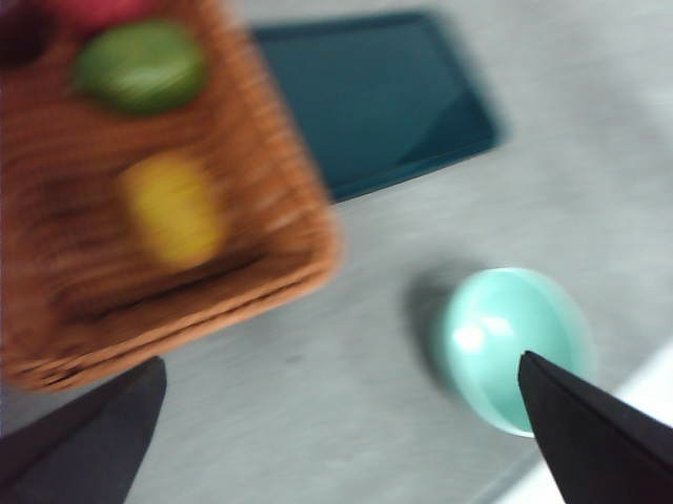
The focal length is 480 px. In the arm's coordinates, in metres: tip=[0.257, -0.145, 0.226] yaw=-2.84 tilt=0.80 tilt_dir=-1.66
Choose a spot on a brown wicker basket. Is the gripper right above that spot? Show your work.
Brown wicker basket: at (89, 310)
Going straight down, the gripper lands at: (228, 410)
Offset right in the picture ≈ -0.086 m
Offset up in the picture ≈ 0.054 m
Picture right, in the arm's axes = (cos(yaw), sin(yaw)) = (cos(-2.84), sin(-2.84)) = (-0.955, -0.297)
Picture up, in the arm's axes = (-sin(yaw), cos(yaw)) = (0.297, -0.955)
Move = offset right × picture right + offset up × picture up = -0.086 × (-0.955, -0.297) + 0.054 × (0.297, -0.955) = (0.098, -0.026) m
Goal = tip + move = (0.257, -0.145) + (0.098, -0.026) = (0.355, -0.171) m
Distance to move = √(0.098² + (-0.026)²) = 0.101 m
Lined up (within 0.02 m)? 0.101 ≥ 0.02, so no
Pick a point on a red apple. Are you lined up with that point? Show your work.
Red apple: at (85, 21)
Going straight down, the gripper lands at: (228, 410)
Offset right in the picture ≈ -0.113 m
Offset up in the picture ≈ 0.224 m
Picture right, in the arm's axes = (cos(yaw), sin(yaw)) = (cos(-2.84), sin(-2.84)) = (-0.955, -0.297)
Picture up, in the arm's axes = (-sin(yaw), cos(yaw)) = (0.297, -0.955)
Move = offset right × picture right + offset up × picture up = -0.113 × (-0.955, -0.297) + 0.224 × (0.297, -0.955) = (0.174, -0.180) m
Goal = tip + move = (0.257, -0.145) + (0.174, -0.180) = (0.431, -0.325) m
Distance to move = √(0.174² + (-0.180)²) = 0.250 m
Lined up (within 0.02 m)? 0.250 ≥ 0.02, so no
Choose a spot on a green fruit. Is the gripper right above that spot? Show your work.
Green fruit: at (143, 67)
Going straight down, the gripper lands at: (228, 410)
Offset right in the picture ≈ -0.075 m
Offset up in the picture ≈ 0.195 m
Picture right, in the arm's axes = (cos(yaw), sin(yaw)) = (cos(-2.84), sin(-2.84)) = (-0.955, -0.297)
Picture up, in the arm's axes = (-sin(yaw), cos(yaw)) = (0.297, -0.955)
Move = offset right × picture right + offset up × picture up = -0.075 × (-0.955, -0.297) + 0.195 × (0.297, -0.955) = (0.130, -0.164) m
Goal = tip + move = (0.257, -0.145) + (0.130, -0.164) = (0.387, -0.309) m
Distance to move = √(0.130² + (-0.164)²) = 0.209 m
Lined up (within 0.02 m)? 0.209 ≥ 0.02, so no
